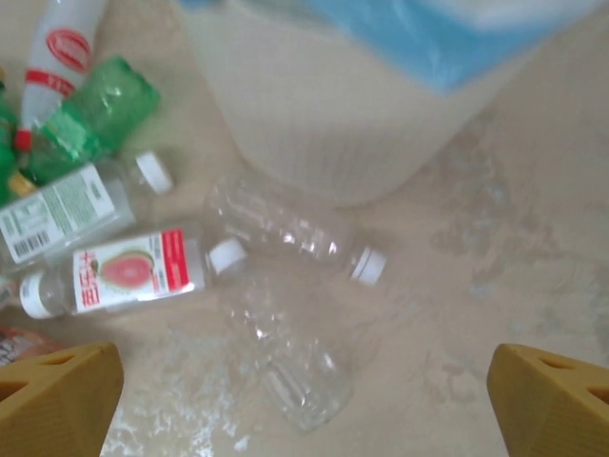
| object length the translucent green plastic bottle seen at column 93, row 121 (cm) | 14.1 |
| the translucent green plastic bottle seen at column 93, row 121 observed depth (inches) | 13.3 |
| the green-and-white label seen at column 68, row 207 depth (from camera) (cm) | 32.9 |
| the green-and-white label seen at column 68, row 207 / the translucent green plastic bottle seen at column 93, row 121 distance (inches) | 3.2 |
